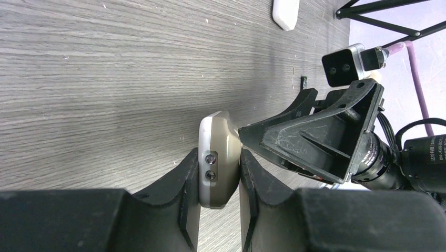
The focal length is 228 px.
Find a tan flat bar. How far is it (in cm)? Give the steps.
Location: (215, 131)
Endpoints: (198, 160), (239, 160)
Apparent size = 239 - 198 = 41 px
Physical size ≈ 2.1 cm
Depth = focal length · physical size / apparent size = 228 · 2.1 / 41 = 11.7 cm
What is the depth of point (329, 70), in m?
0.275
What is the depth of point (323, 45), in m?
0.475
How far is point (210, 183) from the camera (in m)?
0.112
